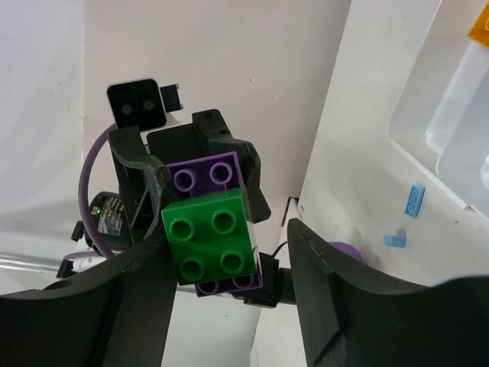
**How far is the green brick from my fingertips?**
3.5 cm.

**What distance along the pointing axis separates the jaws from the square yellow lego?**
15.2 cm.

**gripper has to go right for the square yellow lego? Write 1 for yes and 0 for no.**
1

